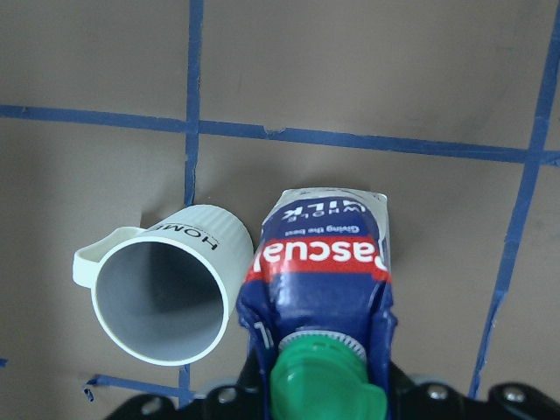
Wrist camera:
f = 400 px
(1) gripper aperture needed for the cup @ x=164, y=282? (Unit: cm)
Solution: Roughly 8.1 centimetres.
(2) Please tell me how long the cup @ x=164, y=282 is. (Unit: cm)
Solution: around 11.5 centimetres
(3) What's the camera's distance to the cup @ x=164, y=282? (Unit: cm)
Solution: Around 31.5 centimetres.
